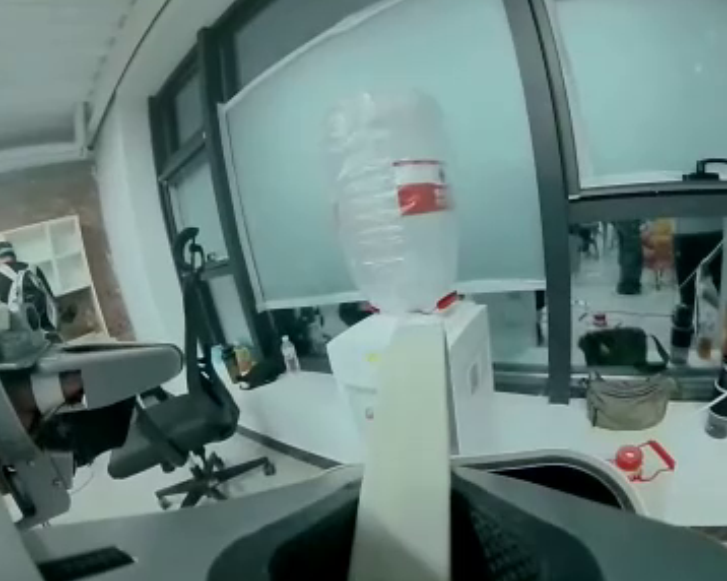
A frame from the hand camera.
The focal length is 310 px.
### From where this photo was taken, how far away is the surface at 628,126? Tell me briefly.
The range from the camera to the surface at 628,126 is 66.2 centimetres.

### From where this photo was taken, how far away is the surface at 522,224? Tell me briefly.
The range from the camera to the surface at 522,224 is 93.8 centimetres.

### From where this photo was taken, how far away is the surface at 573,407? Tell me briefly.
The range from the camera to the surface at 573,407 is 85.7 centimetres.

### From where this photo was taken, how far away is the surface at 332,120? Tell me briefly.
The range from the camera to the surface at 332,120 is 55.1 centimetres.

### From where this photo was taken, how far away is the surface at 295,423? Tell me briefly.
The range from the camera to the surface at 295,423 is 146.0 centimetres.

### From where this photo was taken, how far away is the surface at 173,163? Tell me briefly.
The range from the camera to the surface at 173,163 is 206.1 centimetres.

